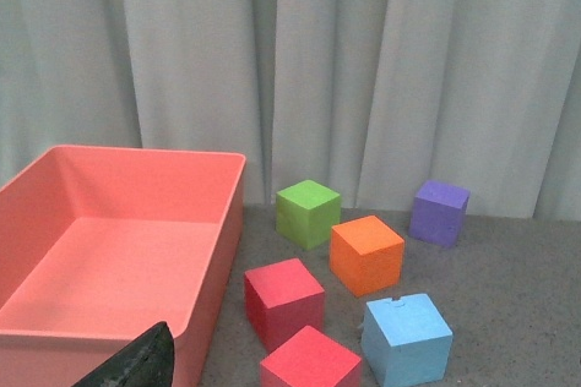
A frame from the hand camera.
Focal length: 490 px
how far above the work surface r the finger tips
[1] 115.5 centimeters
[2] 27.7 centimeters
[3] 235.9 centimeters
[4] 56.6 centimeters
2
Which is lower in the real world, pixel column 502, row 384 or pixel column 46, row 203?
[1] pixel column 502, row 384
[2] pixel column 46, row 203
1
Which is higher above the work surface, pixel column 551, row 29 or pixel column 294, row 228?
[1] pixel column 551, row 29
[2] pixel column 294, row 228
1
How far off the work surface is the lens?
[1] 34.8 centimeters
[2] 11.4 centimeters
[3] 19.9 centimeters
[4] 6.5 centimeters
1
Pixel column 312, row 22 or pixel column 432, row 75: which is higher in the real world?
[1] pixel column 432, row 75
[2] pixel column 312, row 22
2
